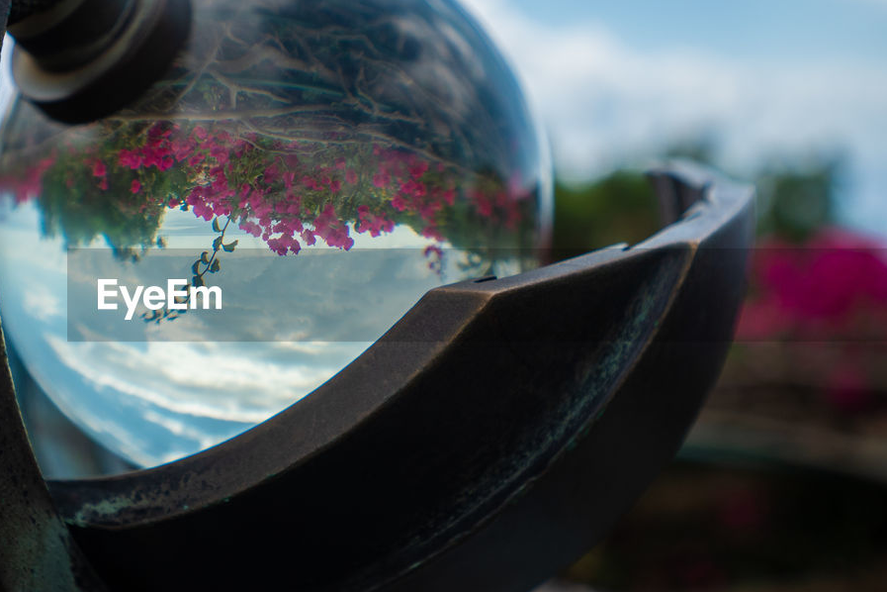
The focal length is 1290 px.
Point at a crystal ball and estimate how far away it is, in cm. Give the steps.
Pixel: (262, 196)
Edges: (20, 390), (479, 29)
Size in the image = √((479 − 20)² + (390 − 29)²) = 584 px
Physical size ≈ 10.0 cm
Depth = focal length × physical size ÷ size in the image = 1290 × 10.0 ÷ 584 = 22.1 cm
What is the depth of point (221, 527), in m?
0.205
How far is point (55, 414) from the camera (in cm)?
24.6
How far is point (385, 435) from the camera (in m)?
0.197
